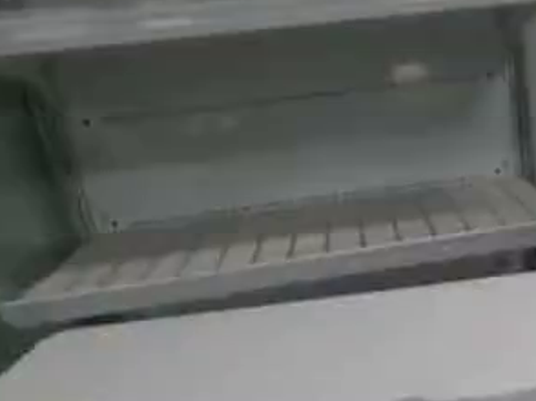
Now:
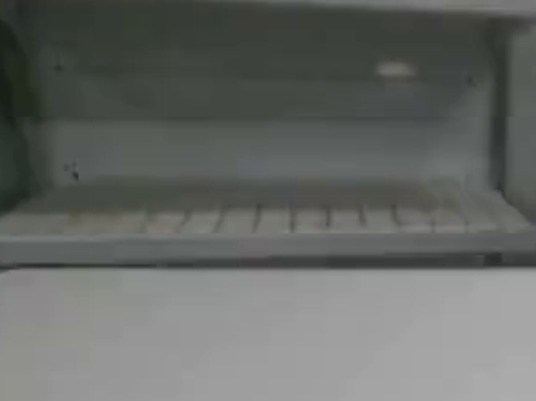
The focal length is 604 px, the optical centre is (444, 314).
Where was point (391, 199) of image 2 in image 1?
[422, 206]
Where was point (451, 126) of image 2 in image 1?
[474, 123]
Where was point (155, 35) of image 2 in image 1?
[173, 76]
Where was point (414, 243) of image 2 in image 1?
[451, 248]
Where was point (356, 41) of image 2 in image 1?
[368, 51]
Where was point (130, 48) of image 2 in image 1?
[150, 92]
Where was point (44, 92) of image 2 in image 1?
[76, 146]
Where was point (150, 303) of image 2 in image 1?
[195, 349]
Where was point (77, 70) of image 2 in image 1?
[104, 121]
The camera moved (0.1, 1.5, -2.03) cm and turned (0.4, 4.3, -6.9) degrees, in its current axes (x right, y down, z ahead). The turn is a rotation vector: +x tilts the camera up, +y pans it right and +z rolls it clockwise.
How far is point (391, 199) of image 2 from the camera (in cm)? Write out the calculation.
Match in image 1: (422, 206)
Lens distortion: small
Corrected for the turn = (422, 206) rotated by (-0.4, -4.3, 6.9) degrees = (390, 205)
Shift in y = 205 − 199 = 6 px, too small to triangulate
Depth by eye ≈ 116.0 cm
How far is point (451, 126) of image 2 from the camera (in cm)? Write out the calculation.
Match in image 1: (474, 123)
Lens distortion: small
Corrected for the turn = (474, 123) rotated by (-0.4, -4.3, 6.9) degrees = (451, 130)
Shift in y = 130 − 126 = 4 px, too small to triangulate
Depth by eye ≈ 128.6 cm
